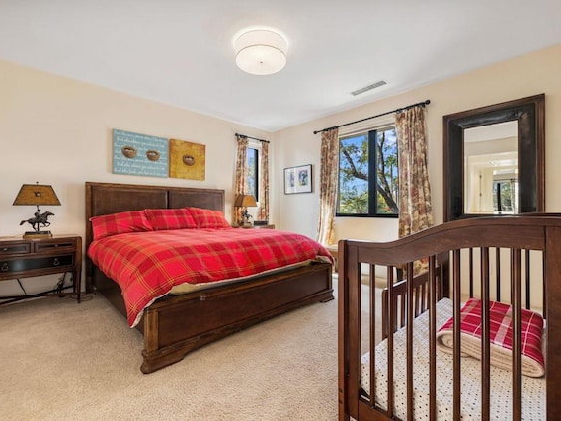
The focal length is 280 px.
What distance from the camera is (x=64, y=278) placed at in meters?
3.13

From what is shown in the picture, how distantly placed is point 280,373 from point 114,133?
346cm

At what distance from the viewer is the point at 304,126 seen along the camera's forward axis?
16.4 feet

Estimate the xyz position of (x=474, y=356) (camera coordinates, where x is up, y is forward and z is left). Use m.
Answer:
(-0.57, 1.11, -0.76)

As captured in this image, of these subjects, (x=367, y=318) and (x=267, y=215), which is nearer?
(x=367, y=318)

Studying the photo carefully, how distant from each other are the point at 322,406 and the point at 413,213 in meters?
2.68

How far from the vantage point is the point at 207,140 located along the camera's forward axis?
452 centimetres

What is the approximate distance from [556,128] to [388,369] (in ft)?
10.1

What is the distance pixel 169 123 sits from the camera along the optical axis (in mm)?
4056

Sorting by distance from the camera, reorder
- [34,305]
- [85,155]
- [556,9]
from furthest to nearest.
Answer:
[85,155], [34,305], [556,9]

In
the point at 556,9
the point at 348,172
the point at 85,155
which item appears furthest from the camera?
the point at 348,172

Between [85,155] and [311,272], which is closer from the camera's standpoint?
[311,272]

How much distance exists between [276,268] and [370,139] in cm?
270

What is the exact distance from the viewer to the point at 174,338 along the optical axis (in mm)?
1828

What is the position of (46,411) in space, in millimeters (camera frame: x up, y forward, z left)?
(-1025, 1370, 1193)

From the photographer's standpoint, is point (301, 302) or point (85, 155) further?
point (85, 155)

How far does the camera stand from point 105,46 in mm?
2582

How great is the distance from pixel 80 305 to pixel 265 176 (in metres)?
3.44

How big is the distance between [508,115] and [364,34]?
1.78m

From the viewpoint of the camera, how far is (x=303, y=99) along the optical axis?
12.9ft

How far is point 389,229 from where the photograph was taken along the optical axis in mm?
3945

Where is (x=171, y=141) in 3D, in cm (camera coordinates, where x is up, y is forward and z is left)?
(102, 406, 163)

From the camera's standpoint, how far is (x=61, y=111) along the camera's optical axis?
315 cm
